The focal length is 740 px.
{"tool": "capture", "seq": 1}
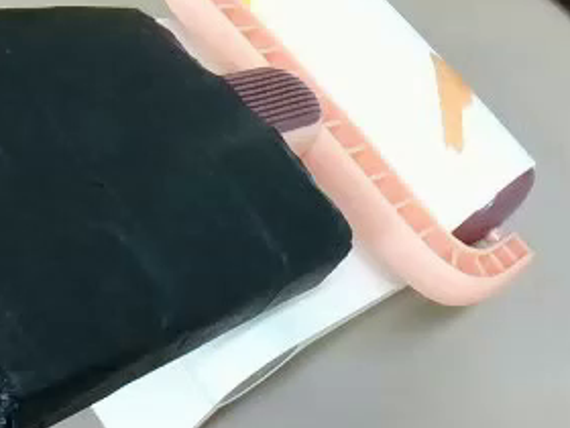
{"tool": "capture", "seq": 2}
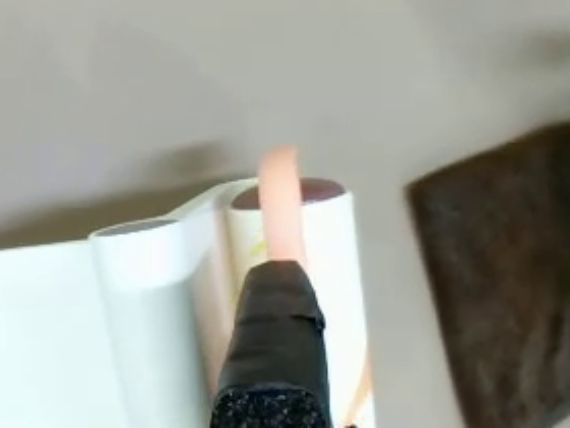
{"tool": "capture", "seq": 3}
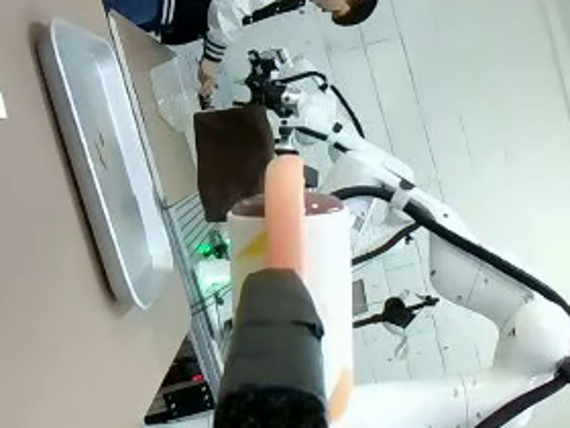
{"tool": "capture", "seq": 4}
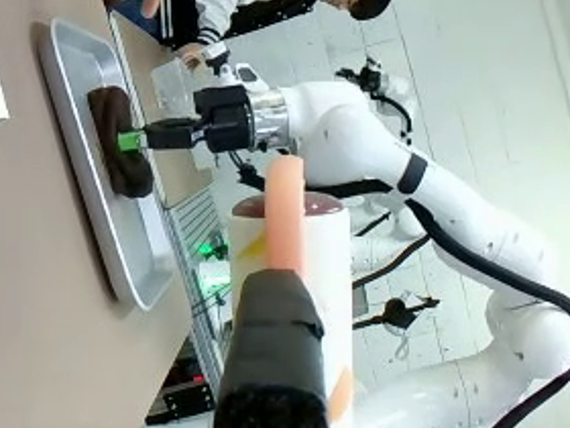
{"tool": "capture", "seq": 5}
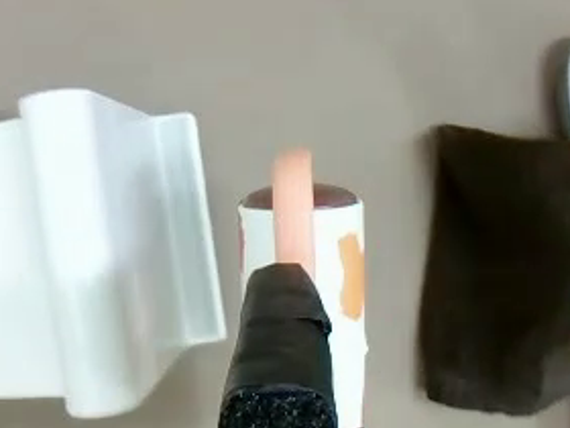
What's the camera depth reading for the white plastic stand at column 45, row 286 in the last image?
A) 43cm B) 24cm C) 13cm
B
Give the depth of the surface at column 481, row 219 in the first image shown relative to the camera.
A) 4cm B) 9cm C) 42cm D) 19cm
D
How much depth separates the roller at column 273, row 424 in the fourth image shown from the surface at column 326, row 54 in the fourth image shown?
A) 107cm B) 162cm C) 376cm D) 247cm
C
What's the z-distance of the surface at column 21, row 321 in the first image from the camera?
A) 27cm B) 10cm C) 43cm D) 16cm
B
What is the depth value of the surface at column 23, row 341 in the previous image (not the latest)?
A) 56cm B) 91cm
A
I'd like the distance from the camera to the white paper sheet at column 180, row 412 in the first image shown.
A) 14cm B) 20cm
B
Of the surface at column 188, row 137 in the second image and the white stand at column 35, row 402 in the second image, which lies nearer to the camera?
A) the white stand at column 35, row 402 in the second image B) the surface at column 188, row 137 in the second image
A
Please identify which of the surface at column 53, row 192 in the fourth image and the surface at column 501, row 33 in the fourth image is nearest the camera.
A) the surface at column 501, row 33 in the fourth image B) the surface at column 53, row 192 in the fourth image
B
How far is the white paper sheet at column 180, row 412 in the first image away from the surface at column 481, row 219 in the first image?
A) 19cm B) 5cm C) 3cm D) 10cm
D
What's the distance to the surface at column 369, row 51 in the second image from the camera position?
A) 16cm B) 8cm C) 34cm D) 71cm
C
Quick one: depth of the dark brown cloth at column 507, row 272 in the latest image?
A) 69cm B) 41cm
B
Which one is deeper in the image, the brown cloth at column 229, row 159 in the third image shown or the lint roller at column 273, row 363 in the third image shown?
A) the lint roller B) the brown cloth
B
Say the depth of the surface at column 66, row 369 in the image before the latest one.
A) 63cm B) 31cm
A
